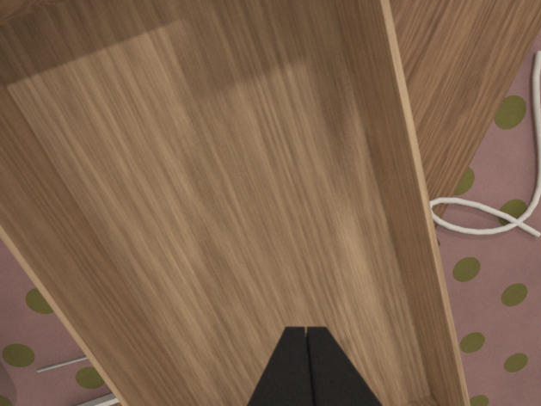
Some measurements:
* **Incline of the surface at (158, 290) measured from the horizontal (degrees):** 0°
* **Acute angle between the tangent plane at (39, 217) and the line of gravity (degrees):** 0°
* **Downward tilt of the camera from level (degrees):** 68°
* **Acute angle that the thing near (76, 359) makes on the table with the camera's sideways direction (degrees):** 14°
